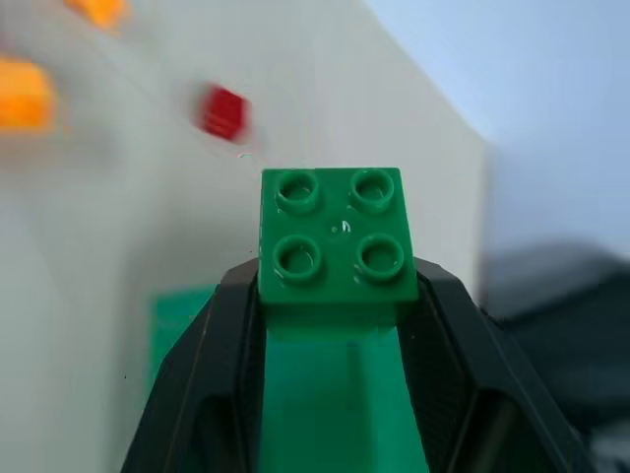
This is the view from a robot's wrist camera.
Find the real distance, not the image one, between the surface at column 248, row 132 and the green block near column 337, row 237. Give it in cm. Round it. Approx. 25cm.
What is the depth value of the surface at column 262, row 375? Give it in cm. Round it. Approx. 8cm.
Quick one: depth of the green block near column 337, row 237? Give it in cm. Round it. Approx. 8cm.
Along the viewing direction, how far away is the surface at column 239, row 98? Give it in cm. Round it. Approx. 30cm.
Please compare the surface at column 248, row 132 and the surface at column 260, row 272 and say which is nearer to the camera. The surface at column 260, row 272.
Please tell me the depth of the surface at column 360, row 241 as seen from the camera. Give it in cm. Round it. Approx. 8cm.
